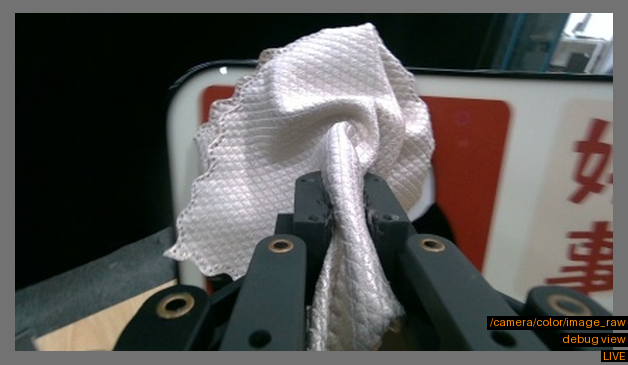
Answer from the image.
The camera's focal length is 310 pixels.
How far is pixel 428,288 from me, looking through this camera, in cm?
around 5.9 centimeters

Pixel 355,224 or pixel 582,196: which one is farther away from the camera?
pixel 582,196

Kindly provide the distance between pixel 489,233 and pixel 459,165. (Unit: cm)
around 4.0 centimeters

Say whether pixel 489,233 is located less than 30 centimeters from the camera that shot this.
yes

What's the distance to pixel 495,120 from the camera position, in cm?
around 13.9 centimeters

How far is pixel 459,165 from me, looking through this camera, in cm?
around 14.3 centimeters

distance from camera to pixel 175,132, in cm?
around 12.7 centimeters

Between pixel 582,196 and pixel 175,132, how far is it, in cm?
around 19.5 centimeters

